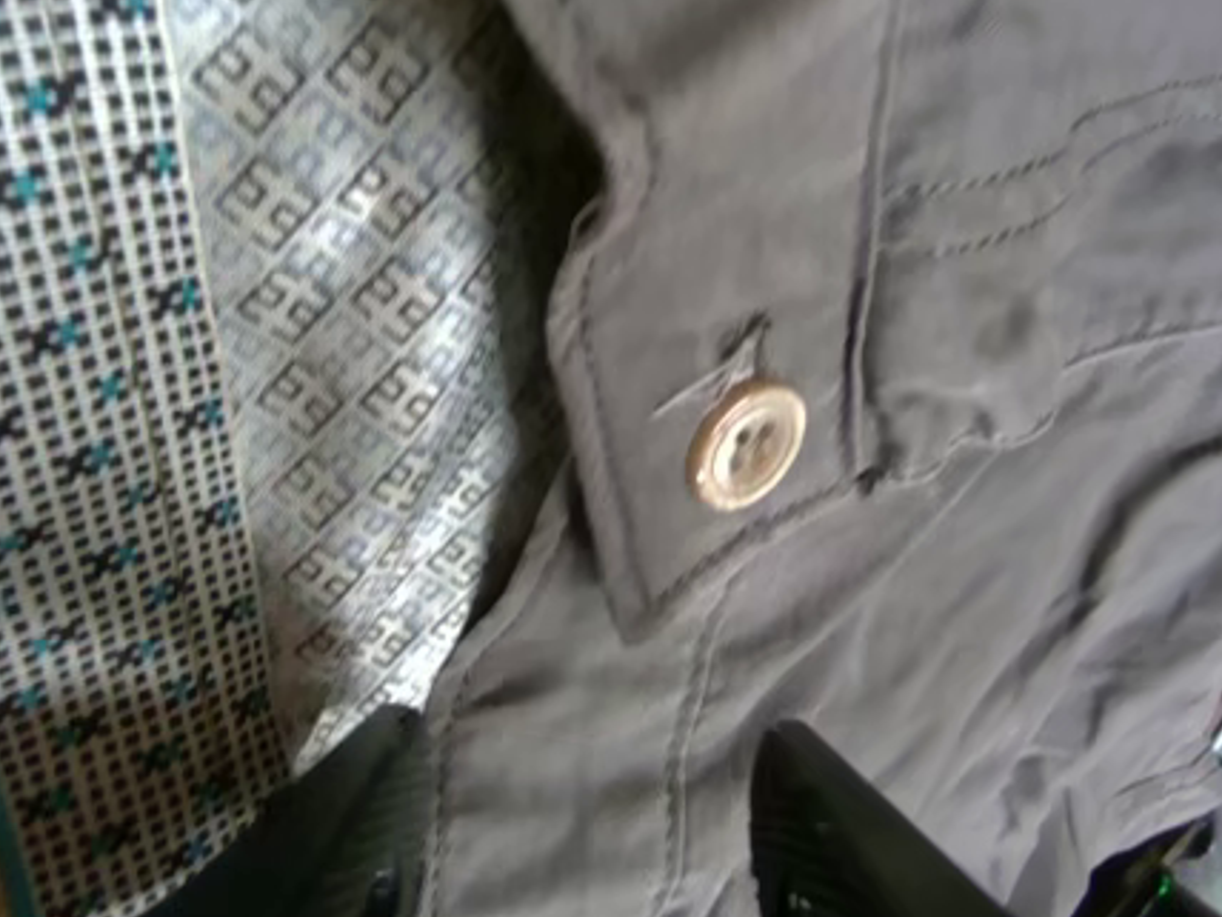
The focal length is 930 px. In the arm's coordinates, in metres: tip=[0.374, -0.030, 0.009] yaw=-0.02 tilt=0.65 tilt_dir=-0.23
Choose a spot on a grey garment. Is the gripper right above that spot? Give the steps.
Grey garment: pixel (1066, 152)
Going straight down, the gripper lands at: (527, 681)
Offset right in the picture ≈ 0.080 m
Offset up in the picture ≈ 0.046 m
Picture right, in the arm's axes = (cos(yaw), sin(yaw)) = (cos(-0.02), sin(-0.02)) = (1.000, -0.020)
Picture up, in the arm's axes = (-sin(yaw), cos(yaw)) = (0.020, 1.000)
Move = offset right × picture right + offset up × picture up = 0.080 × (1.000, -0.020) + 0.046 × (0.020, 1.000) = (0.081, 0.044) m
Goal = tip + move = (0.374, -0.030) + (0.081, 0.044) = (0.455, 0.014) m
Length of the move = √(0.081² + 0.044²) = 0.092 m
Lined up (within 0.02 m)? 0.092 ≥ 0.02, so no
